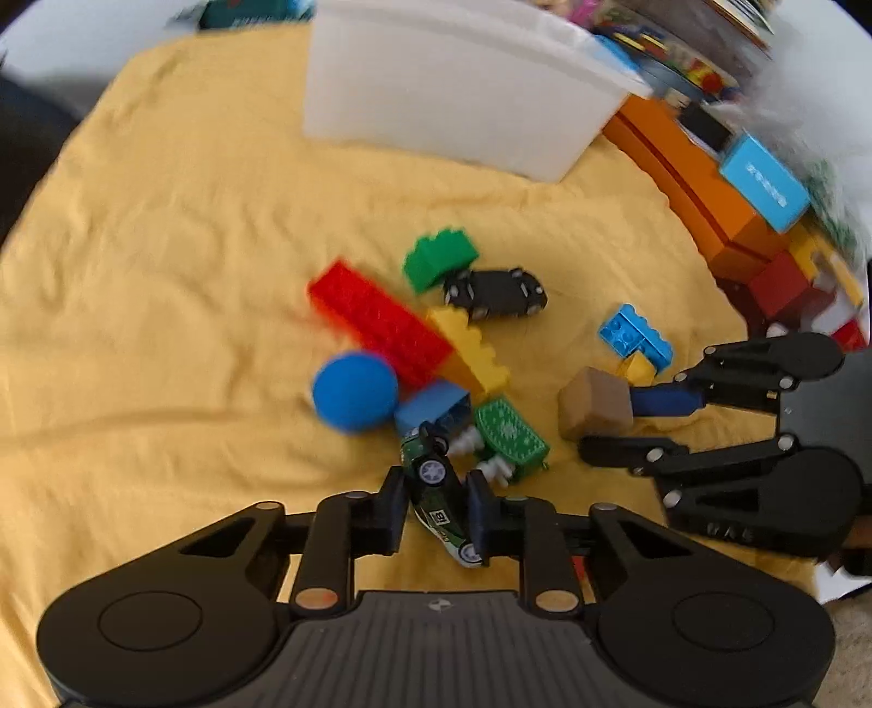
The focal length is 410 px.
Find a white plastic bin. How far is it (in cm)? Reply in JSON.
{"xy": [501, 84], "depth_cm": 23.7}
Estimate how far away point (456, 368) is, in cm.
19.1
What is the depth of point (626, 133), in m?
0.442
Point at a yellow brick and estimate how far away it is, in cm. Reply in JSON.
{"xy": [473, 370], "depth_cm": 18.6}
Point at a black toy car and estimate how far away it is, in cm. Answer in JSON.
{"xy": [485, 293], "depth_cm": 22.1}
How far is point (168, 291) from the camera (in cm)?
17.6
